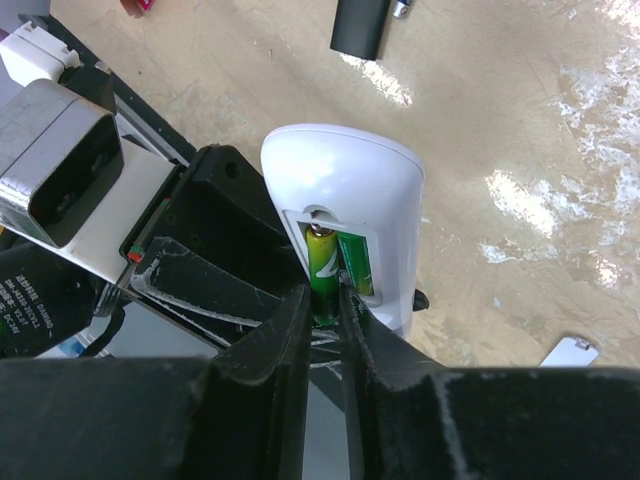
<question>Find the distance between point (491, 307) and the camera.</question>
<answer>about 349 millimeters</answer>
<question>Quick one: point (280, 21) or point (414, 424), which is farther out from the camera?</question>
<answer>point (280, 21)</answer>
<question>Pick the farther one: point (385, 351) or point (470, 29).</question>
<answer>point (470, 29)</answer>
<question>How much farther away does point (198, 72) sit than point (343, 319)?</question>
<answer>about 283 millimeters</answer>
<question>Distance between point (385, 351) and point (198, 72) please</question>
<answer>about 395 millimeters</answer>
<question>Give an estimate of the distance between point (280, 21) and point (414, 424).</question>
<answer>about 360 millimeters</answer>
<question>How far is point (343, 319) located from point (491, 307)?</question>
<answer>about 278 millimeters</answer>
